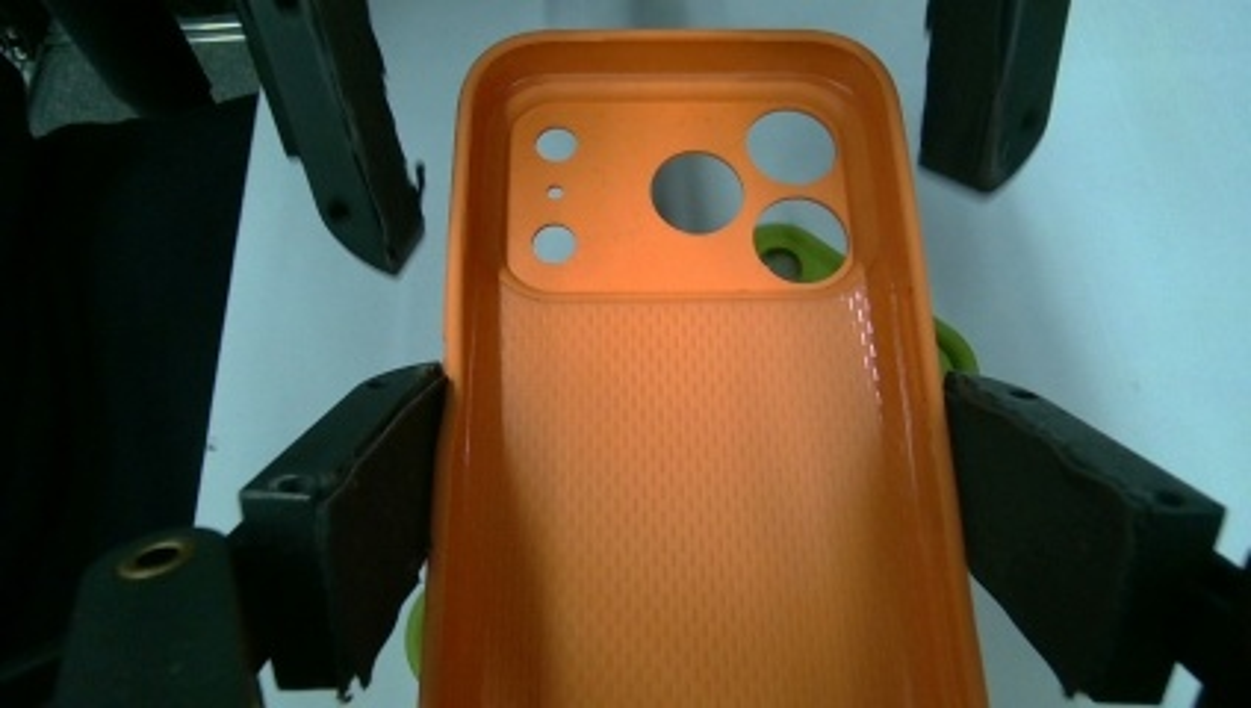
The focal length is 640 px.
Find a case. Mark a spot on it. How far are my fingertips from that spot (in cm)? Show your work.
Where the fingertips would meet: at (675, 391), depth ≈ 11.2 cm
Case: at (694, 443), depth ≈ 8.9 cm
Ahead = object depth − fingertip depth = 8.9 − 11.2 = -2.3 cm
Right of the fingertips ≈ 0.1 cm
Down from the fingertips ≈ 0.6 cm
Total distance = √(ahead² + right² + down²) = √((-2.3)² + 0.1² + 0.6²) = 2.4 cm
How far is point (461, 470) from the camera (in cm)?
8.6
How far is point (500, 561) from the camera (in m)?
0.08
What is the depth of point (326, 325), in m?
0.19
